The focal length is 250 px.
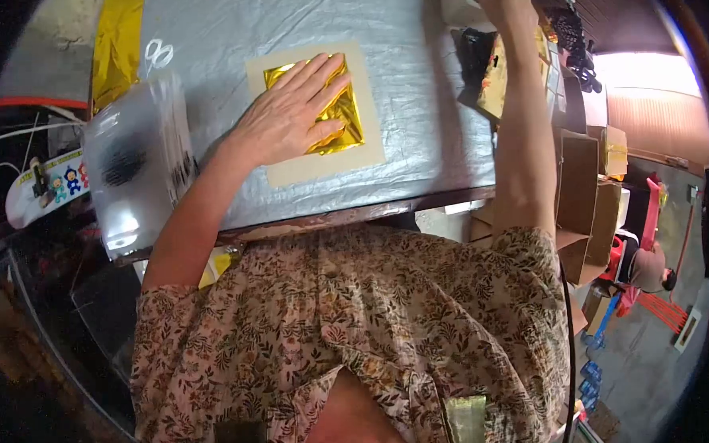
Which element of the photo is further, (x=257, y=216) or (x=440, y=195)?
(x=440, y=195)

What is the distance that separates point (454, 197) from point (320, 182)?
8.14 inches

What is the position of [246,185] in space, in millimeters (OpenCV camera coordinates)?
(-148, -50, 314)

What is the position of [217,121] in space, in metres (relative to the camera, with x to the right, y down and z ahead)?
(-0.191, -0.140, 0.284)

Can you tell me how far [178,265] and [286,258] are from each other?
0.481 ft

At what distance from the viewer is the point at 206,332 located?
19.6 centimetres

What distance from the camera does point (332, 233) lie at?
38.4 centimetres

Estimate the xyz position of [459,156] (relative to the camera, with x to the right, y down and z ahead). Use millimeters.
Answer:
(167, -102, 355)

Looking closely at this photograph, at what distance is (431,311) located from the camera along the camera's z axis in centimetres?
22.7

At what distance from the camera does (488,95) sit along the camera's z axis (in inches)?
12.00

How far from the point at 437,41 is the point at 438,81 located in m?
0.077

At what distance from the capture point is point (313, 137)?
29.7 centimetres

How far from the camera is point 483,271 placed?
0.790ft

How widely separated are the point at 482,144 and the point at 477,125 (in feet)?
0.106

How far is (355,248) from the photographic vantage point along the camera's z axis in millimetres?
361

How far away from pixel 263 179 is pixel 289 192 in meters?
0.041

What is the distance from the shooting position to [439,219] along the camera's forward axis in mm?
1164

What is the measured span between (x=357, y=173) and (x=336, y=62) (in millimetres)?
164

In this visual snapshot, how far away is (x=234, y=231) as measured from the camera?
0.312 metres
